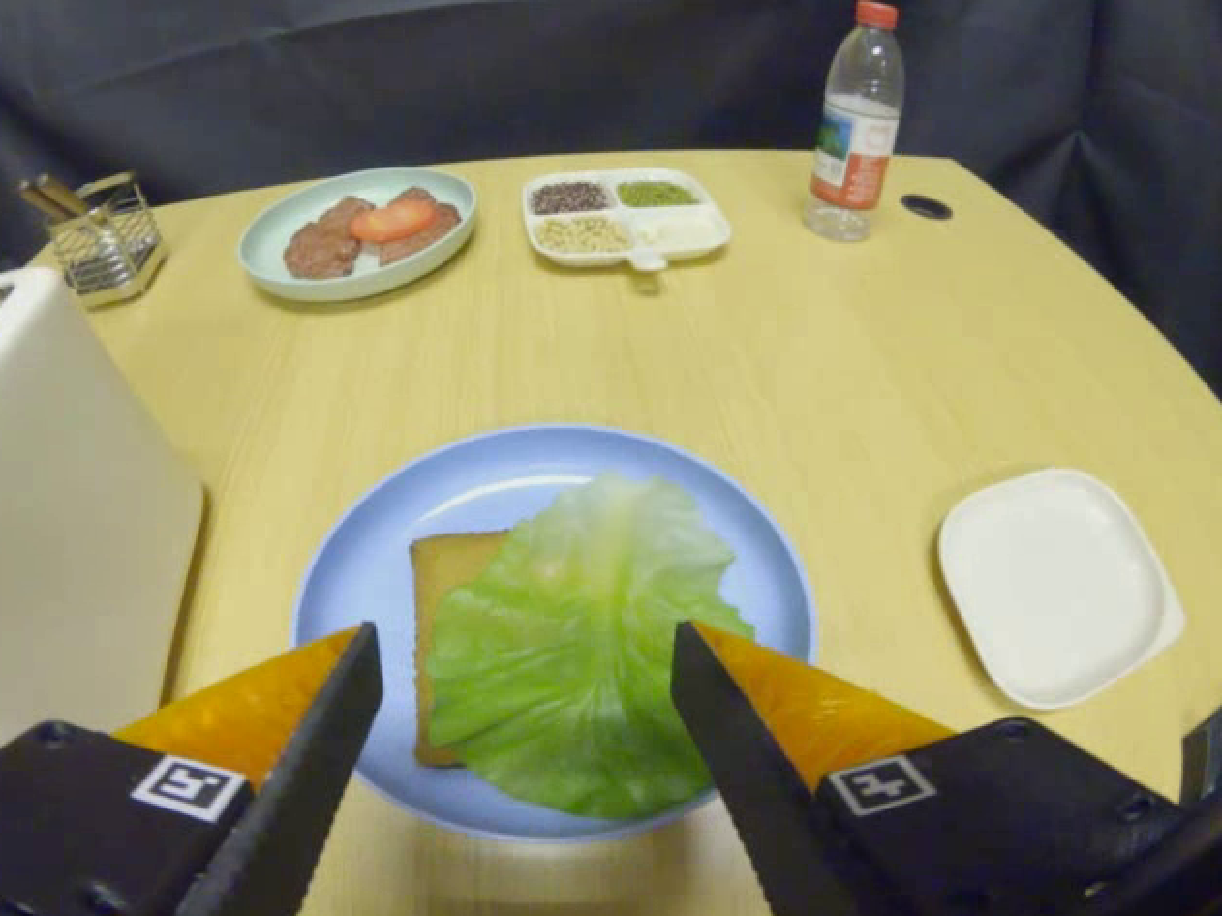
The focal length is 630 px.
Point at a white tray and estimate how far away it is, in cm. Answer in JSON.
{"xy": [678, 233], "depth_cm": 47.4}
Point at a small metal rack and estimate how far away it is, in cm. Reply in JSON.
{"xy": [111, 252], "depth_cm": 42.9}
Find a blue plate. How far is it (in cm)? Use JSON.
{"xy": [481, 485], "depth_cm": 28.8}
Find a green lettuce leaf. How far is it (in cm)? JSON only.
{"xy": [550, 655], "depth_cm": 20.3}
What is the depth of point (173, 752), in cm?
7.0
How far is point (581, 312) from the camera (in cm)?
42.0
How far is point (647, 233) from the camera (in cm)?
47.6
